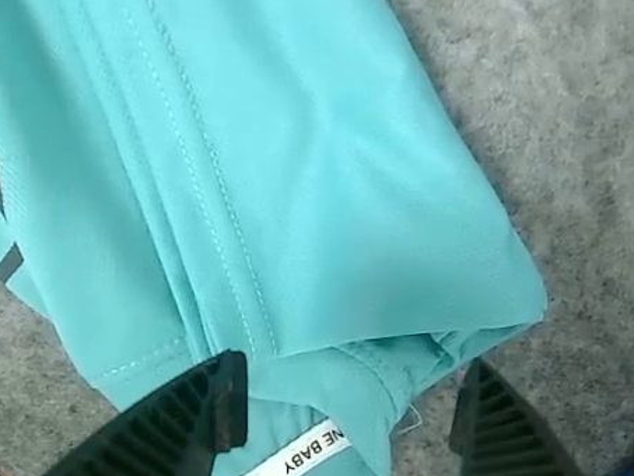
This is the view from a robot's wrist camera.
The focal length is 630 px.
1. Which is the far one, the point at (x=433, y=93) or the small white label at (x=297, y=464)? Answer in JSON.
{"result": "small white label at (x=297, y=464)"}
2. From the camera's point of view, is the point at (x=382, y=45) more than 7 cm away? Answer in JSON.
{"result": true}
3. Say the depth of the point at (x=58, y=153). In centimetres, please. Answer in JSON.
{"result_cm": 16.6}
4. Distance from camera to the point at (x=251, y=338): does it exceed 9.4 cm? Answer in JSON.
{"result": true}
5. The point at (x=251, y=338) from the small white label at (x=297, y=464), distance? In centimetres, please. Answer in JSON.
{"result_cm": 4.3}
